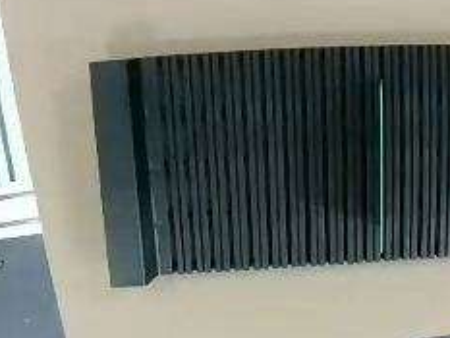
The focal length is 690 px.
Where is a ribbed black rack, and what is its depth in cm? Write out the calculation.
Pixel: (246, 161)
Edges: (373, 47), (389, 259)
Size in the image = sqrt((389 - 373)^2 + (259 - 47)^2) = 213 px
Physical size ≈ 17.6 cm
Depth = focal length * physical size / size in the image = 690 * 17.6 / 213 = 57.0 cm
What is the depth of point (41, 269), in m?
1.533
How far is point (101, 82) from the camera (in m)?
0.502
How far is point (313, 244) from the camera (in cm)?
56.6
